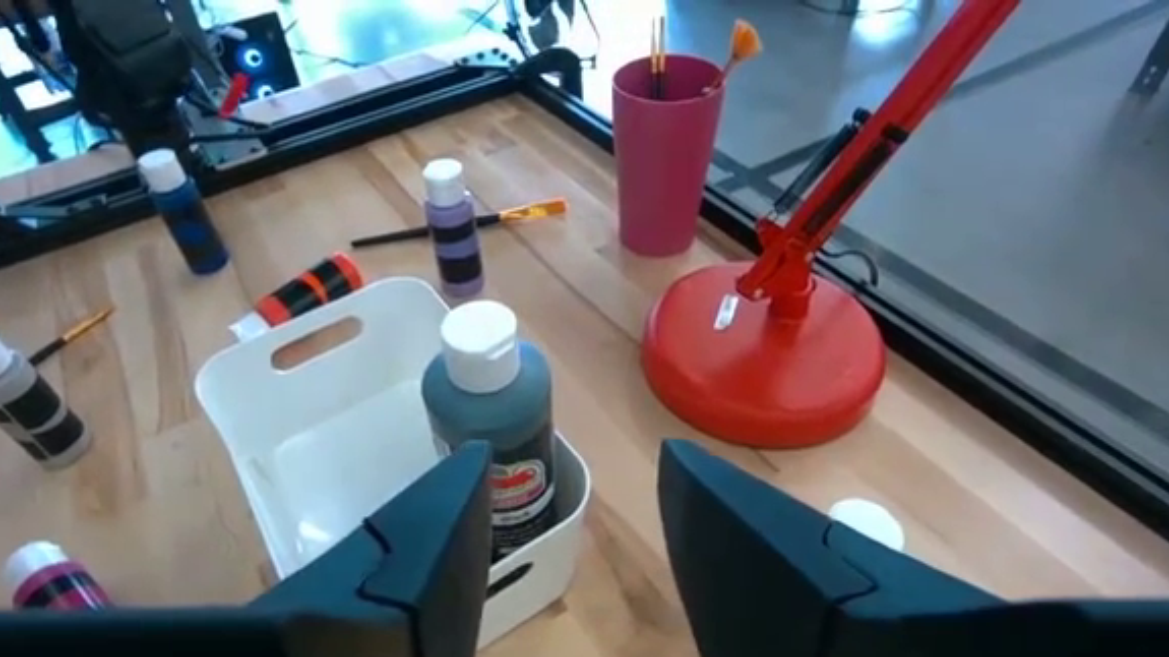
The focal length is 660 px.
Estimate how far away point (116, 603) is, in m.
0.349
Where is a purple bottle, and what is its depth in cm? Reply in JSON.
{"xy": [452, 214], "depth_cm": 45.1}
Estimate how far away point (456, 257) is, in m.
0.474
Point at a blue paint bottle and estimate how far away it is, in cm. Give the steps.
Pixel: (175, 196)
Edge pixels: (153, 151), (213, 271)
Apparent size = √((213 − 153)² + (271 − 151)²) = 134 px
Actual size ≈ 10.0 cm
Depth = focal length × actual size / apparent size = 660 × 10.0 / 134 = 49.3 cm
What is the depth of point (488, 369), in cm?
23.0
